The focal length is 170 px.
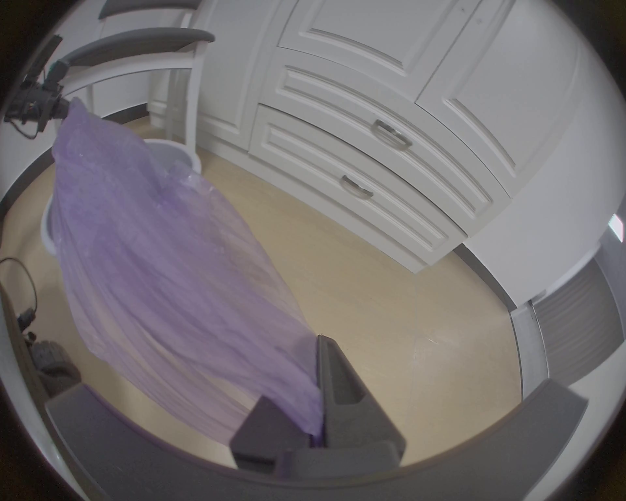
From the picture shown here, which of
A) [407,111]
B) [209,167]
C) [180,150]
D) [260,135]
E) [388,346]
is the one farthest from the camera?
[209,167]

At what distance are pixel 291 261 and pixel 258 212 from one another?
0.196 metres

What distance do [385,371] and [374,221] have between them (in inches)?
17.73

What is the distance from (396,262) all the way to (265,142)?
650 millimetres

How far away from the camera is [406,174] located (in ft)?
1.332

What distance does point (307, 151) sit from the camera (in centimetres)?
47.5

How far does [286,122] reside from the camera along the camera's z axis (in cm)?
43.1

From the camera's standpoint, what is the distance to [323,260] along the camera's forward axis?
49.4cm

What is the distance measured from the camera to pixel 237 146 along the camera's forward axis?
544mm

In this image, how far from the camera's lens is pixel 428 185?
15.66 inches

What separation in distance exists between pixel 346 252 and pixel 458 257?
1.068 metres

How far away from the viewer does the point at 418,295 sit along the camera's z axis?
0.569m

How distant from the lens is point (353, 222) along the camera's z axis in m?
0.590

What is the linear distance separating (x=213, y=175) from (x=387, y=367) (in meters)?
0.811

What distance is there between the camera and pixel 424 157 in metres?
0.357

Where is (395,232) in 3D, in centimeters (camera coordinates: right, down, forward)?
(28.3, -6.4, 54.0)

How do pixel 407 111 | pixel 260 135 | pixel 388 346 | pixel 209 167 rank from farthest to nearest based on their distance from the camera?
pixel 209 167 > pixel 260 135 > pixel 388 346 > pixel 407 111

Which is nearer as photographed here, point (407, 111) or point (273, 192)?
point (407, 111)

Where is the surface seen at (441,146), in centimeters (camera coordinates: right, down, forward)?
(32.6, -26.3, 32.0)

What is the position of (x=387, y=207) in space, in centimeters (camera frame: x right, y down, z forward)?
(23.4, -13.6, 49.7)

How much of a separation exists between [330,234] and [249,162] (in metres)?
0.413

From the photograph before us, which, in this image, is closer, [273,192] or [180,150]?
[180,150]
